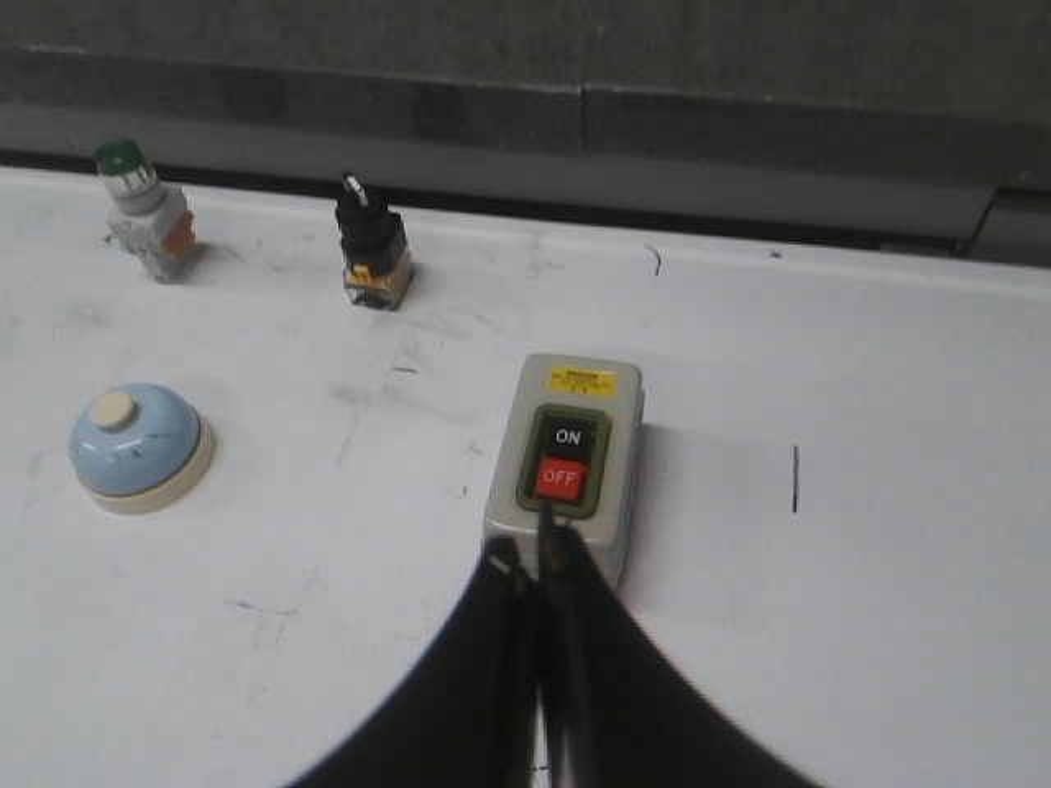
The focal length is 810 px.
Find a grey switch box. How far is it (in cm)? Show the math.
Pixel: (559, 468)
Edge pixels: (499, 455), (633, 477)
Size in the image = √((633 - 499)² + (477 - 455)²) = 136 px
True size ≈ 5.7 cm
Depth = focal length × true size / size in the image = 810 × 5.7 / 136 = 33.9 cm
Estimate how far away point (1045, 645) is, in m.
0.325
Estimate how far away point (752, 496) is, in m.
0.376
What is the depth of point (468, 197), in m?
0.520
